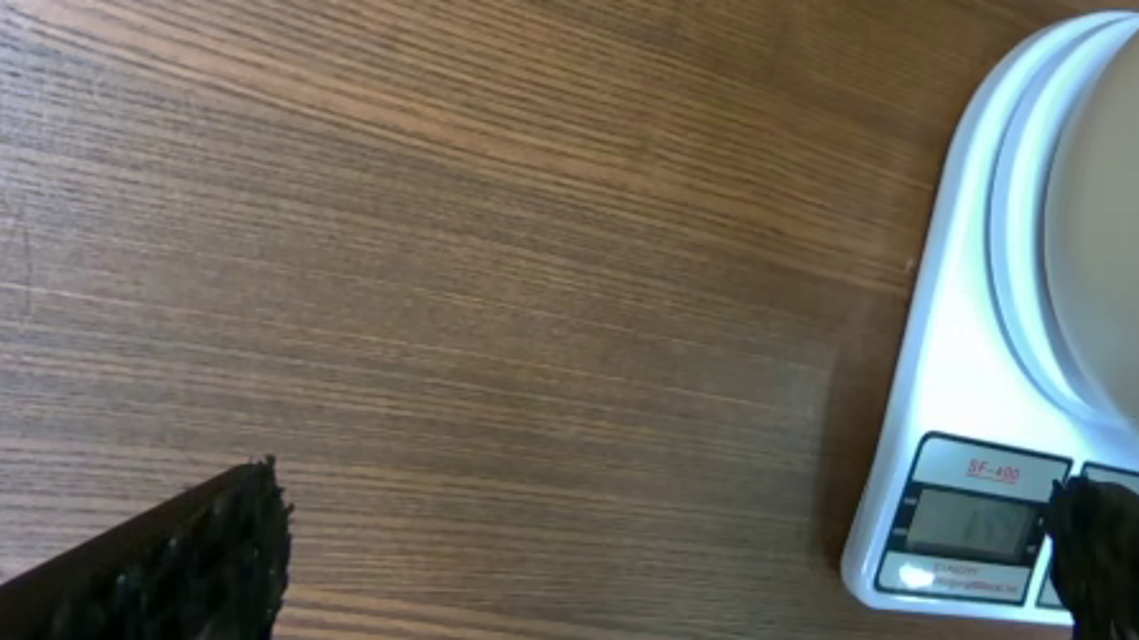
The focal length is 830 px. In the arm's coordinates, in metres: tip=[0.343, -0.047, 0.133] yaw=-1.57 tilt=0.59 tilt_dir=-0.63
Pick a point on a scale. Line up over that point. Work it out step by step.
Scale: at (1002, 424)
Where the gripper would land: (497, 348)
Error right in the image ≈ 0.161 m
Error up in the image ≈ -0.029 m
Image right, in the arm's axes = (cos(yaw), sin(yaw)) = (cos(-1.57), sin(-1.57)) = (0.001, -1.000)
Image up, in the arm's axes = (-sin(yaw), cos(yaw)) = (1.000, 0.001)
Move = error right × image right + error up × image up = 0.161 × (0.001, -1.000) + (-0.029) × (1.000, 0.001) = (-0.029, -0.161) m
Goal = tip + move = (0.343, -0.047) + (-0.029, -0.161) = (0.314, -0.208) m
Length of the move = √((-0.029)² + (-0.161)²) = 0.164 m
Already lined up (within 0.02 m)? 0.164 ≥ 0.02, so no
